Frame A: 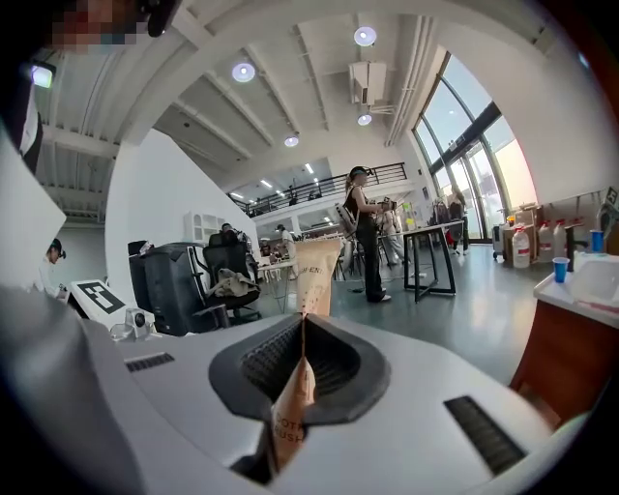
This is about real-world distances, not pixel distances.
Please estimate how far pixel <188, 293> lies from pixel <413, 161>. about 7.0 m
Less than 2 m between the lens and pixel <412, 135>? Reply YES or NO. NO
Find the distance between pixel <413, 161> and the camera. about 4.3 m
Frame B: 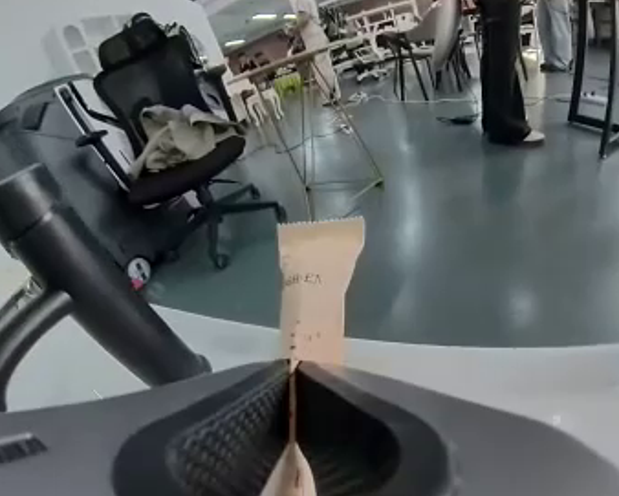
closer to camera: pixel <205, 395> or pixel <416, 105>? pixel <205, 395>
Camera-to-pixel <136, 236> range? about 1.3 m
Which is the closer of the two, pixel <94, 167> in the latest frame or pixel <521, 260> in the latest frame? pixel <521, 260> in the latest frame
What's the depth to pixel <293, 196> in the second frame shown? about 1.5 m
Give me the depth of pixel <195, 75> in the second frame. about 1.2 m
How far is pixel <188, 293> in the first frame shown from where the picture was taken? about 1.2 m
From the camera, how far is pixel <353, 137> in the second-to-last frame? about 5.5 m
